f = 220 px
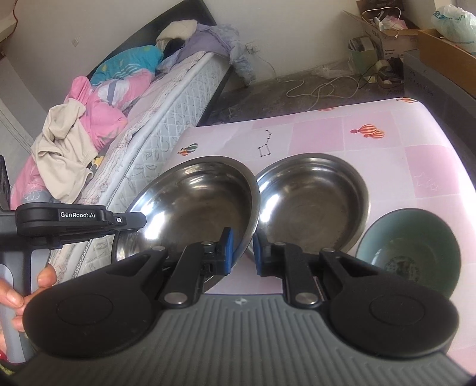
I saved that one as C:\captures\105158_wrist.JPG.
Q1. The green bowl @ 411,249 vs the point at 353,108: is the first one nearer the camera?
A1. Yes.

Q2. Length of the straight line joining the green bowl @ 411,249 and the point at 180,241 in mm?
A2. 245 mm.

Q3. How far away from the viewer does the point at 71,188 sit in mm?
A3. 700 mm.

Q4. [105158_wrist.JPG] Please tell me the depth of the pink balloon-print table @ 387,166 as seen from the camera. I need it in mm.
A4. 281 mm.

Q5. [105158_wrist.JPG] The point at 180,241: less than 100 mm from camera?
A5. No.

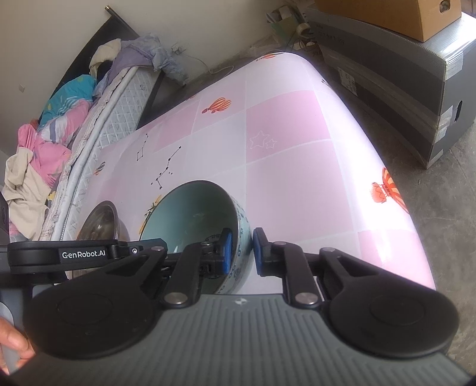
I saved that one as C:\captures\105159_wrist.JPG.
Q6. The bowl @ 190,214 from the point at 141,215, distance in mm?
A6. 182 mm.

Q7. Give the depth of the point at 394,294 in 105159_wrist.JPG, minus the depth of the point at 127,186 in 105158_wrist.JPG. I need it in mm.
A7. -648 mm.

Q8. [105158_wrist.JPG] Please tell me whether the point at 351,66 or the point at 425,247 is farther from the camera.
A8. The point at 351,66.

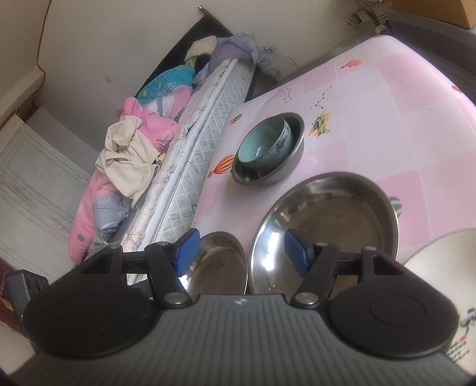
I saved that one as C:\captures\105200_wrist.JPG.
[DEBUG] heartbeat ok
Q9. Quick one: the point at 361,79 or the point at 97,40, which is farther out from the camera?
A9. The point at 97,40.

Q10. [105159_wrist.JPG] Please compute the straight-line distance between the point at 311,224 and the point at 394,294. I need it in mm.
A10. 133 mm.

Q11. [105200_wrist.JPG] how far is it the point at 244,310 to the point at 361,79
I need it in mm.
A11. 490 mm.

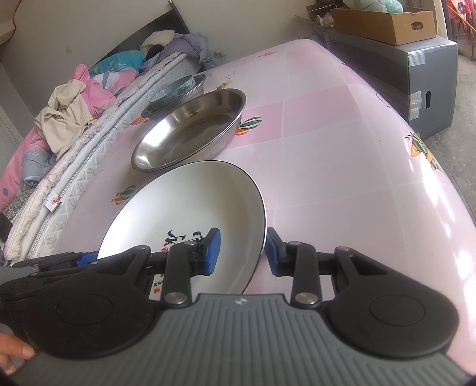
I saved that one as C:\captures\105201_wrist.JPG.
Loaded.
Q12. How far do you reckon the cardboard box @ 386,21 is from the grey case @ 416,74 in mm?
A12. 206 mm.

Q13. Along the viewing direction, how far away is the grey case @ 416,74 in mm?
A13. 506 mm.

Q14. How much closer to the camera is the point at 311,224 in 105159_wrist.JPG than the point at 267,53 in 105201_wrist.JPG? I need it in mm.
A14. 403 mm.

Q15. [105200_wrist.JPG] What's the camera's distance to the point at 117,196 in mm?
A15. 1078 mm.

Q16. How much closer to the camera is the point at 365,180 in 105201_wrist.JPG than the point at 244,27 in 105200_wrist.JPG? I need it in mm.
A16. 1360 mm.

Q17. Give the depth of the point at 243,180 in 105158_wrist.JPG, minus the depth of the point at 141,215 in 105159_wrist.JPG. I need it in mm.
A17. -133 mm.

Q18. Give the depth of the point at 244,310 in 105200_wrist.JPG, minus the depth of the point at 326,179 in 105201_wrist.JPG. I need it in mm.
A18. -143 mm.

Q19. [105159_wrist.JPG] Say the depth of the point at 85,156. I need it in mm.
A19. 769 mm.

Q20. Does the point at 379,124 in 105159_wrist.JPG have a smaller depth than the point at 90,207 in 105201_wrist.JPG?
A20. No.

